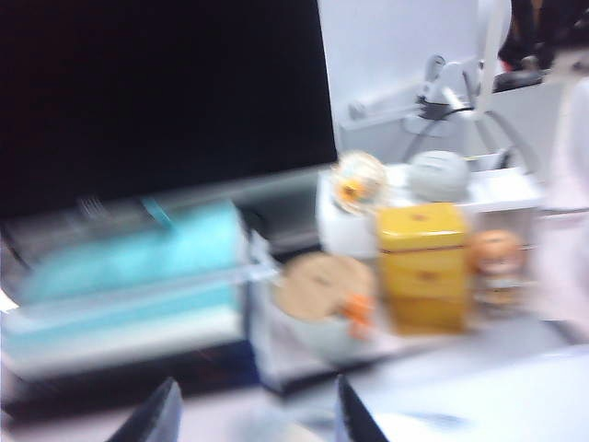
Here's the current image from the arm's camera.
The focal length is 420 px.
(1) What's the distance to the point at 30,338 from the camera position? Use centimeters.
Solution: Maybe 44.1 centimeters.
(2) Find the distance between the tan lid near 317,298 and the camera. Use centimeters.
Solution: Its depth is about 42.6 centimeters.
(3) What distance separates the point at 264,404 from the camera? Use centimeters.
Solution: I'd estimate 42.5 centimeters.
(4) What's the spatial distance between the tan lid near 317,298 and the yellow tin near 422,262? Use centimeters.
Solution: Around 11.1 centimeters, point to point.
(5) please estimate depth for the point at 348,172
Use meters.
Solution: Roughly 0.463 meters.
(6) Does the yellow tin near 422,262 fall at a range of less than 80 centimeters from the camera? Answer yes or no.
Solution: Yes
